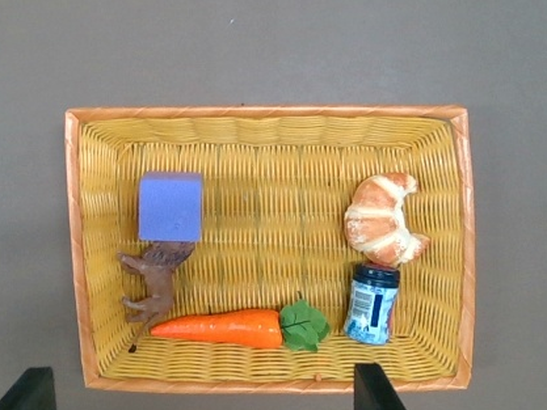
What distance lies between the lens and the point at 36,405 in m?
0.132

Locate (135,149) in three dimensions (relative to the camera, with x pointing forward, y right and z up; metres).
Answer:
(0.536, -0.148, 0.059)

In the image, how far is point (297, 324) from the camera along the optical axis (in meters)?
0.537

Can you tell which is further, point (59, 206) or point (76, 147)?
point (59, 206)

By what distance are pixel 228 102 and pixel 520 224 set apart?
34.6cm

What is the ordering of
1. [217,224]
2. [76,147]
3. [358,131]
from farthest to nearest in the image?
1. [217,224]
2. [358,131]
3. [76,147]

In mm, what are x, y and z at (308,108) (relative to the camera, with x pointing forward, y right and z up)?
(485, 33, 93)

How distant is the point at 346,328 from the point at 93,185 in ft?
0.988

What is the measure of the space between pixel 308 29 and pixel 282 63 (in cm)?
4.6

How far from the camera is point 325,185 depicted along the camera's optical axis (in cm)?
55.2

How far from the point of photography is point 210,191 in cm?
54.8

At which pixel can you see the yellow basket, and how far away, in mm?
[269,376], 526 mm

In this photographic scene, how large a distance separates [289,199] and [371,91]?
0.147 meters

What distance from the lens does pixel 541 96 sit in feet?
1.841

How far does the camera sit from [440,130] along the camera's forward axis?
513 millimetres

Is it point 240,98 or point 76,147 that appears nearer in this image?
point 76,147

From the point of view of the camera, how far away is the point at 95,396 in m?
0.567

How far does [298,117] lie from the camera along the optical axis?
0.489 metres
